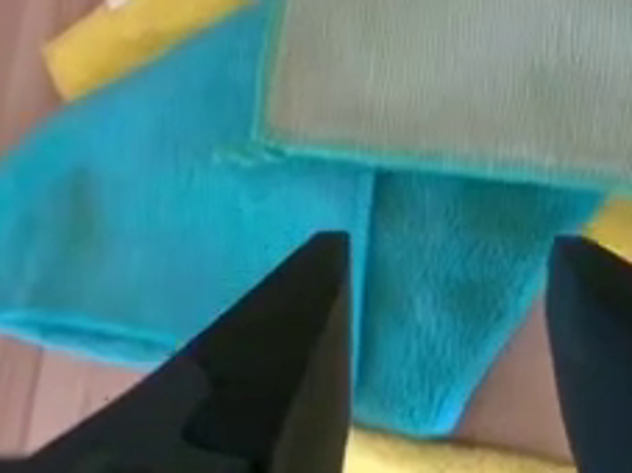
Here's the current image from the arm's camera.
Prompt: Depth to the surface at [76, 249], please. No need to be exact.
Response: Close to 38 centimeters.

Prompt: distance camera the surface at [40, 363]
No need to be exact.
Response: Depth: 40 centimeters.

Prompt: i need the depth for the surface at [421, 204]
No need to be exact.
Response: About 32 centimeters from the camera.

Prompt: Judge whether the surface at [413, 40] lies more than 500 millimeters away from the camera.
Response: No.

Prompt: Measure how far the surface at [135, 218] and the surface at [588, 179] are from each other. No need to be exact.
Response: I get 18 centimeters.

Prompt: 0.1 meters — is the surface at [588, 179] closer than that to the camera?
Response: No.

